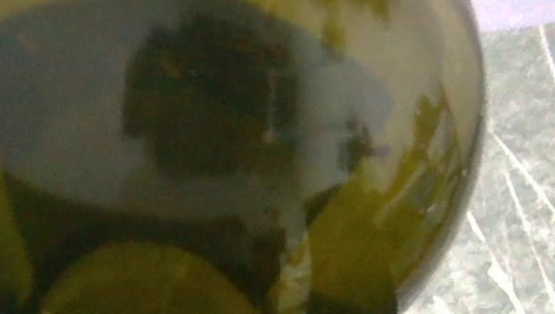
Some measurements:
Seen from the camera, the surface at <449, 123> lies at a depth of 7.6 cm.
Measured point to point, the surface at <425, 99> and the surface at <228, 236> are 2.7 cm apart.
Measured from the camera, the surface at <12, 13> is 6.1 cm away.
